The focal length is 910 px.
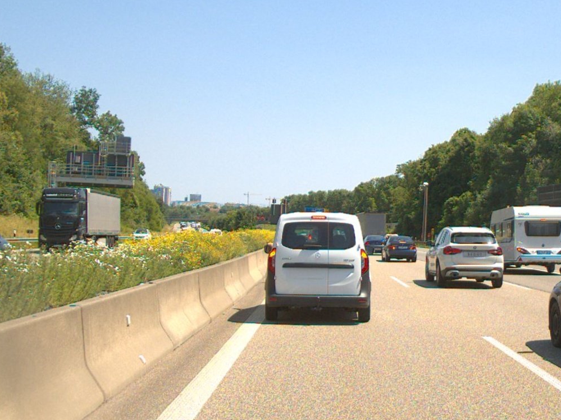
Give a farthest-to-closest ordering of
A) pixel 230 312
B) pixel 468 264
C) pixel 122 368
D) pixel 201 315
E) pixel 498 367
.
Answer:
1. pixel 468 264
2. pixel 230 312
3. pixel 201 315
4. pixel 498 367
5. pixel 122 368

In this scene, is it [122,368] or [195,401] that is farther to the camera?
[122,368]

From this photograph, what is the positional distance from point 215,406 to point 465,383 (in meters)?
2.72

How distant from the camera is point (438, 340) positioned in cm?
1279

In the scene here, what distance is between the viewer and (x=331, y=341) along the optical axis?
1261 cm

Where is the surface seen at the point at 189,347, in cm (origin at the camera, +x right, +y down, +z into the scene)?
(-117, 170, 1188)

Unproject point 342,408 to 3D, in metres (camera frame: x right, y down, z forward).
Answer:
(0.53, 1.63, 7.77)

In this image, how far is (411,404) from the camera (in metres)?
7.99

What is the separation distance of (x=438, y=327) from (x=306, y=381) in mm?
5856

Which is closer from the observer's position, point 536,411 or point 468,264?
point 536,411

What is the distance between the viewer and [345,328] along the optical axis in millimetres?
14191

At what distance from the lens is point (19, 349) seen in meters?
6.29

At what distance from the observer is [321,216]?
14.6 metres

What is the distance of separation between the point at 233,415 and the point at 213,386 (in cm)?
144

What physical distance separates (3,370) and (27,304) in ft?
5.17

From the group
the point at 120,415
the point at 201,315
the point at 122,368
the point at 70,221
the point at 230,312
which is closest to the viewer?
the point at 120,415

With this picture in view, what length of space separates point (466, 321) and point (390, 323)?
1.41m

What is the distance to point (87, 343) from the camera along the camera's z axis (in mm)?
7986

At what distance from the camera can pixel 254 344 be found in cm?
1219

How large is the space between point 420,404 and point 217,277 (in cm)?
942

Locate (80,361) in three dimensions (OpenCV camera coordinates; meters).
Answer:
(-1.66, 1.22, 7.71)

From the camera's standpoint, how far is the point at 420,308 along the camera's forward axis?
1816 cm

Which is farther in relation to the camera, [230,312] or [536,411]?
[230,312]
